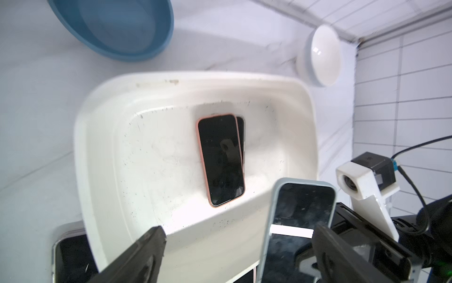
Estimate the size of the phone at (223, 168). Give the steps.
Real size ≈ 14.9 cm
Edges: (215, 115), (228, 201)
Size in pixels = √((228 − 215)² + (201 − 115)²) = 87 px
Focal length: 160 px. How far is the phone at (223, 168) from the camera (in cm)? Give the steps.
Distance = focal length × real size ÷ size in pixels = 160 × 14.9 ÷ 87 = 27.4 cm
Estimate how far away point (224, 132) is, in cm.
27.7
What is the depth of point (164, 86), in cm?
18.7
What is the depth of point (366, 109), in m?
0.595
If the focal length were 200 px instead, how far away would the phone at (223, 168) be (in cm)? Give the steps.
Distance = focal length × real size ÷ size in pixels = 200 × 14.9 ÷ 87 = 34.3 cm
